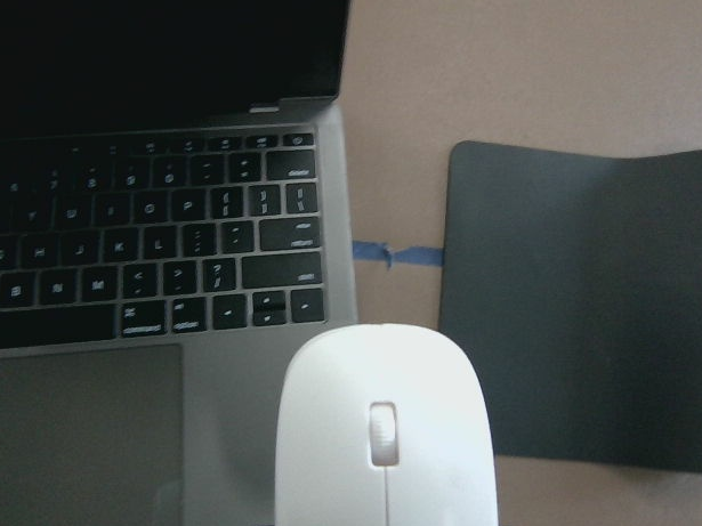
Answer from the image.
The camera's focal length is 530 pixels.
the point at (345, 427) depth (cm): 13.2
est. distance the point at (547, 415) to the point at (203, 95) (cm): 24.2
sensor-to-point at (124, 129) distance (cm): 27.8
distance camera to the point at (160, 466) (cm): 24.3
